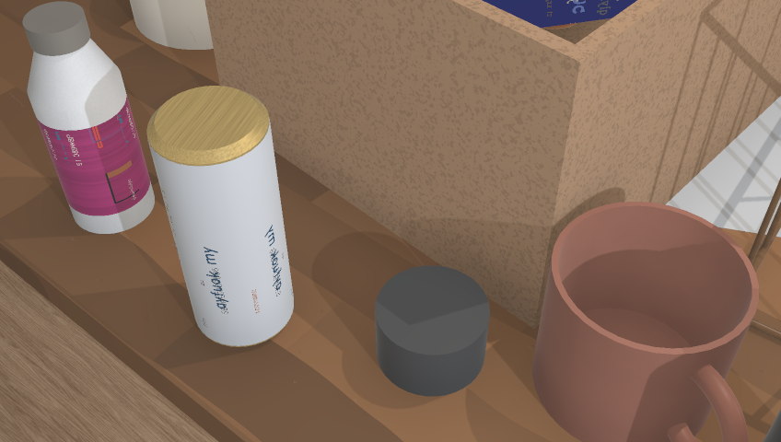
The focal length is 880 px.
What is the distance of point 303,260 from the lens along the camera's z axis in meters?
0.50

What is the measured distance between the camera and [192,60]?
0.64 m

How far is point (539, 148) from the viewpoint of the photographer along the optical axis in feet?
1.28

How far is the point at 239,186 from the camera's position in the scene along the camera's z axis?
38.0 cm

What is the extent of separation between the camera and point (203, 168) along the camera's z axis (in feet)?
1.21

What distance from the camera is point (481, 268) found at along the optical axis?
0.47m

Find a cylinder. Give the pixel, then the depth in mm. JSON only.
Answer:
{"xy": [431, 330], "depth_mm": 423}

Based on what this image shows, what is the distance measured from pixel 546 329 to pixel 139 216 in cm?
25.5

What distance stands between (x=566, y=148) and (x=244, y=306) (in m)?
0.17

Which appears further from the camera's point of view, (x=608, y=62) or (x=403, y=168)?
(x=403, y=168)

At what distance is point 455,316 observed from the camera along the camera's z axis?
0.43 metres

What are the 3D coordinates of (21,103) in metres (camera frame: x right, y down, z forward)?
(-0.255, -0.081, 0.608)

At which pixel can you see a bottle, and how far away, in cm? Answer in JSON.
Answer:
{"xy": [86, 122], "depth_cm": 46.1}

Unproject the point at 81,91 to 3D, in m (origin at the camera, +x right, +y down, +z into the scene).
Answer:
(-0.159, -0.067, 0.452)

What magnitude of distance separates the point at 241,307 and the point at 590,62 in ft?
0.67

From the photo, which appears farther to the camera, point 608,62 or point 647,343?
point 647,343

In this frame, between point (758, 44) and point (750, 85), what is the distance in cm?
3.5

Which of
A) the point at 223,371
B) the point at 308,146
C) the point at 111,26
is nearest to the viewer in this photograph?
the point at 223,371

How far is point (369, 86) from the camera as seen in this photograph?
456 mm
